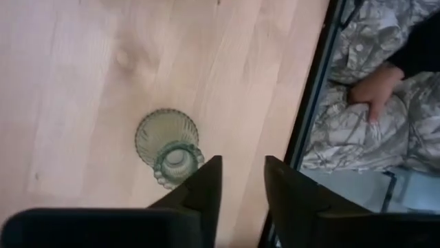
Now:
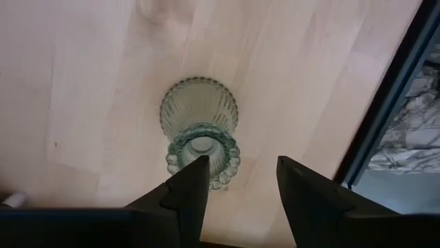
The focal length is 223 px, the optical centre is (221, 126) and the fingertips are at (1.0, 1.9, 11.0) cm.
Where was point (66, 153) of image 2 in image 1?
[48, 183]
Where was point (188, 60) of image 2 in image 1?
[155, 96]
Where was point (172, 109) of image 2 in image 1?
[148, 134]
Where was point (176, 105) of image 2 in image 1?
[150, 131]
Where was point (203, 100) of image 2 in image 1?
[172, 125]
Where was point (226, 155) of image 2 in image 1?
[194, 162]
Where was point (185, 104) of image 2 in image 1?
[158, 129]
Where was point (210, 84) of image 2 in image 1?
[175, 113]
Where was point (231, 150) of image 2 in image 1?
[198, 158]
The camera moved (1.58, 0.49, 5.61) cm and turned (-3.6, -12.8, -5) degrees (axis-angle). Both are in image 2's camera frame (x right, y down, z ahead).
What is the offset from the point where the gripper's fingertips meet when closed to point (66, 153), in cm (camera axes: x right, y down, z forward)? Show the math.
Same point in image 1: (48, 183)
Lens distortion: small
With the camera's turn undone = (48, 183) rotated by (3.6, 12.8, 5) degrees = (115, 151)
Disparity in x = 115 − 66 = 49 px
Pixels from centre = 115 − 221 = -106 px
Depth = (focal length × move right − pixels from centre × move ahead) ÷ disparity = (223 × 1.58 − (-106) × 5.61) ÷ 49 = (352.34 − (-594.66)) ÷ 49 = 947 ÷ 49 = 19.3 cm
Right of the camera ≈ -13.6 cm
Down from the camera ≈ 2.4 cm
From the fingertips = (right, down, depth) − fingertips = (-13.6, 2.4, 19.3) − (1.0, 1.9, 11.0) = (-14.6, 0.5, 8.3) cm
Between the fingers? no
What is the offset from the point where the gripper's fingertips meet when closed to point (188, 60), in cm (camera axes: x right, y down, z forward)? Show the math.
Same point in image 1: (155, 96)
Lens distortion: small
With the camera's turn undone = (155, 96) rotated by (3.6, 12.8, 5) degrees = (210, 80)
Disparity in x = 210 − 188 = 22 px
Pixels from centre = 210 − 221 = -11 px
Depth = (focal length × move right − pixels from centre × move ahead) ÷ disparity = (223 × 1.58 − (-11) × 5.61) ÷ 22 = (352.34 − (-61.71)) ÷ 22 = 414.05 ÷ 22 = 18.8 cm
Right of the camera = (x − centre x) × depth ÷ focal length = (188 − 221) × 18.8 ÷ 223 = -2.8 cm
Down from the camera = (y − centre y) × depth ÷ focal length = (60 − 126) × 18.8 ÷ 223 = -5.6 cm
From the fingertips = (right, down, depth) − fingertips = (-2.8, -5.6, 18.8) − (1.0, 1.9, 11.0) = (-3.8, -7.5, 7.8) cm
Between the fingers? no
